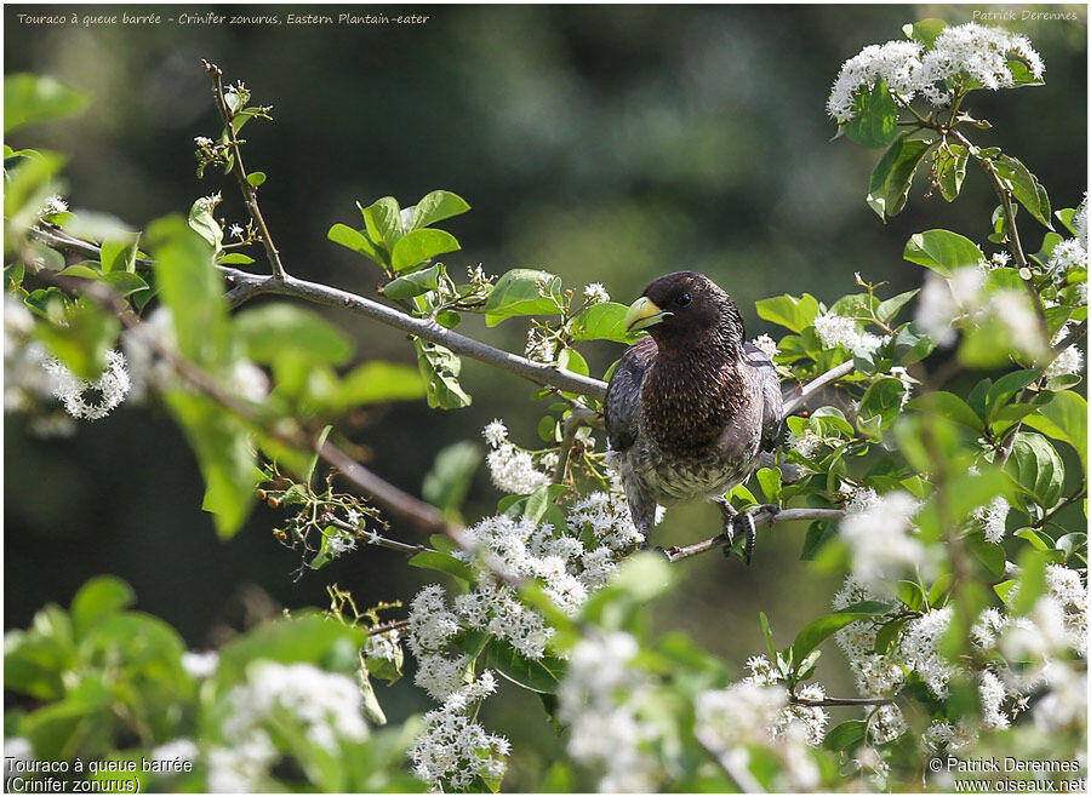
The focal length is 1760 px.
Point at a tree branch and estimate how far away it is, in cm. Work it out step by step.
Location: (274, 431)
Edges: (41, 271), (467, 544)
Size in pixels = sqrt((467 - 41)**2 + (544 - 271)**2) = 506 px
Real size ~ 29.3 cm
Depth = focal length * real size / size in pixels = 1760 * 29.3 / 506 = 101.9 cm
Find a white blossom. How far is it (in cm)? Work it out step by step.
Location: (609, 712)
Edges: (593, 636), (624, 791)
Size in pixels = sqrt((624 - 593)**2 + (791 - 636)**2) = 158 px
Real size ~ 9.1 cm
Depth = focal length * real size / size in pixels = 1760 * 9.1 / 158 = 101.4 cm
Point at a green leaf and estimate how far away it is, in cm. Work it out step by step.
Location: (218, 458)
Edges: (194, 394), (241, 526)
Size in pixels = sqrt((241 - 194)**2 + (526 - 394)**2) = 140 px
Real size ~ 8.0 cm
Depth = focal length * real size / size in pixels = 1760 * 8.0 / 140 = 100.6 cm
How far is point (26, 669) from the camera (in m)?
1.129
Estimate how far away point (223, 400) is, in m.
0.989
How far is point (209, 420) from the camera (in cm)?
99.3
